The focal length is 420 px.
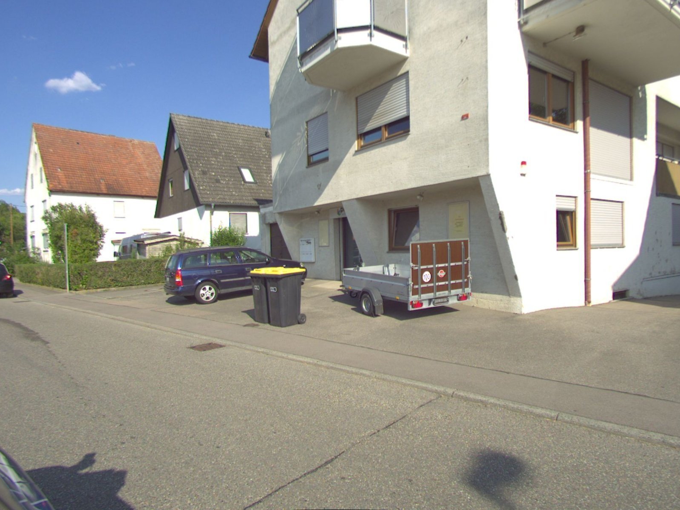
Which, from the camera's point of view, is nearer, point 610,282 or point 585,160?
point 585,160

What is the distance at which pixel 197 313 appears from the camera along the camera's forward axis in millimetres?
10347

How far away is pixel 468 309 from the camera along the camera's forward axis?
361 inches

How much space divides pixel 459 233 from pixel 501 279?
55.8 inches

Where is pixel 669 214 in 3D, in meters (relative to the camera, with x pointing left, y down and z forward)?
(-10.07, -1.20, 12.92)

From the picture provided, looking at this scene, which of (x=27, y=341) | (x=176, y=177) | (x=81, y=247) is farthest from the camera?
(x=176, y=177)

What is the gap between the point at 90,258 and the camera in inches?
808

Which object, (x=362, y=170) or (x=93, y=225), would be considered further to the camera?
(x=93, y=225)

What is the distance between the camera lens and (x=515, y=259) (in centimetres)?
822

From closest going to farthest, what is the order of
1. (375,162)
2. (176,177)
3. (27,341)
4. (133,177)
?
(27,341), (375,162), (176,177), (133,177)

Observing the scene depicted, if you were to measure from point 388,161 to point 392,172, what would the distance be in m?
0.33

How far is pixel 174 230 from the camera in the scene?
2886 centimetres

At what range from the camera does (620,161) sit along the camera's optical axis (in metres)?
11.0

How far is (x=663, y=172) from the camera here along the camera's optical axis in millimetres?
12734

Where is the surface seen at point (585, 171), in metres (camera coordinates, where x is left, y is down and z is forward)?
(-5.70, -1.88, 9.82)

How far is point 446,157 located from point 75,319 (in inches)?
378

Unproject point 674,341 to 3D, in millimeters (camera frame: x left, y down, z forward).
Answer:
(-4768, 1201, 6037)

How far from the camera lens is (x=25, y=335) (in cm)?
827

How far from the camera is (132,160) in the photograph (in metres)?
41.5

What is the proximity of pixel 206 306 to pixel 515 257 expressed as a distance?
7837mm

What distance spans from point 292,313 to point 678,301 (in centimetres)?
1118

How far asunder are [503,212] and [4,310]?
1466 cm

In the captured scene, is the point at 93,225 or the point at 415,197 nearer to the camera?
the point at 415,197
